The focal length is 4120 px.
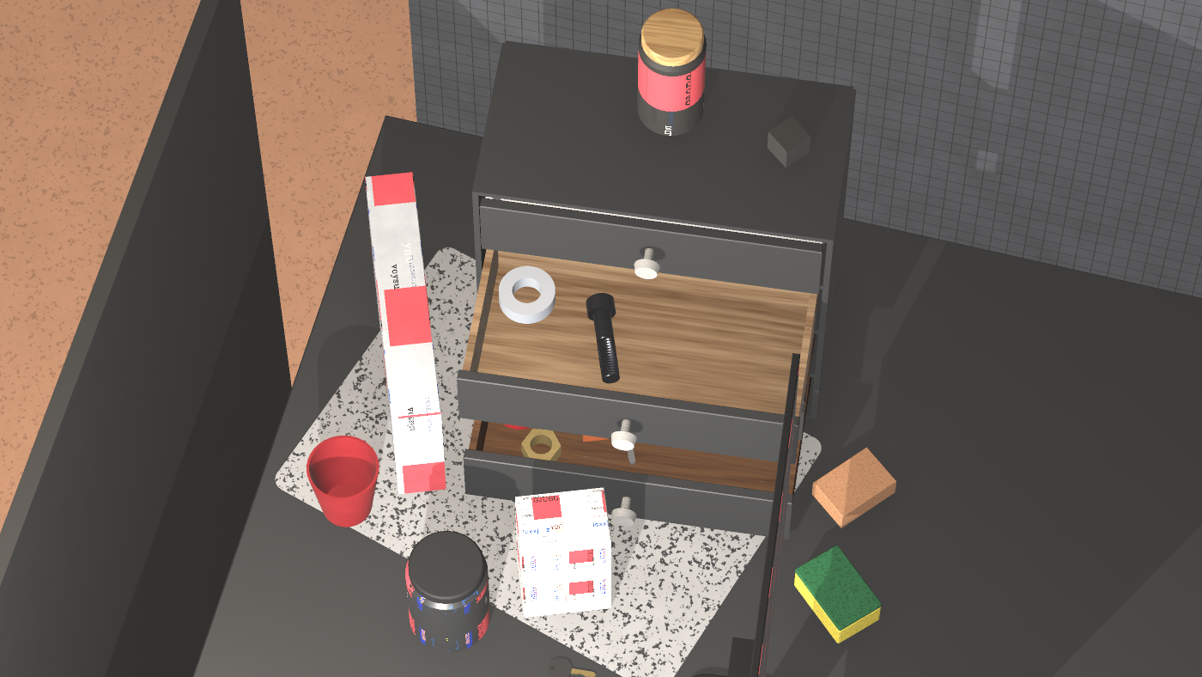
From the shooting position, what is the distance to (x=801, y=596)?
4.534 metres

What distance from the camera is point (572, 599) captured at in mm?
4494

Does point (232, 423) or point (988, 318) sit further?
point (232, 423)

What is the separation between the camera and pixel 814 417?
4.637 meters

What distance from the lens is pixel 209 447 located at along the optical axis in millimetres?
5112

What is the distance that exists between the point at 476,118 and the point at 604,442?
616mm

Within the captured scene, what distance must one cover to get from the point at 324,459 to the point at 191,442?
0.494 m

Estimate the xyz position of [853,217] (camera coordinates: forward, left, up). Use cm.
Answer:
(503.8, -30.9, 14.8)

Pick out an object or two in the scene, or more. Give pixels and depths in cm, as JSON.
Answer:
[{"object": "box", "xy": [853, 487], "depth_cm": 456.9}, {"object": "sponge", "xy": [837, 594], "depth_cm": 449.3}]

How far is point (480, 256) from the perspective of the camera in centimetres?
444.5

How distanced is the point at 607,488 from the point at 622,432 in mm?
190

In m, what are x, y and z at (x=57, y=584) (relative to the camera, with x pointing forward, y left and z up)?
(4.510, 0.595, -0.269)

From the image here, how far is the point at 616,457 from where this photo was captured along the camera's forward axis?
460.7cm

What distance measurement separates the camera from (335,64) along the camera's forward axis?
5871 mm

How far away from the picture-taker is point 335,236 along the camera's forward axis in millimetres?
5729

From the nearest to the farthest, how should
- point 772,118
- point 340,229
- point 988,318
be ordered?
point 772,118
point 988,318
point 340,229

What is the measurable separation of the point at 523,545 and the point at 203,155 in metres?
0.669

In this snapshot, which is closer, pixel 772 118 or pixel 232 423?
pixel 772 118
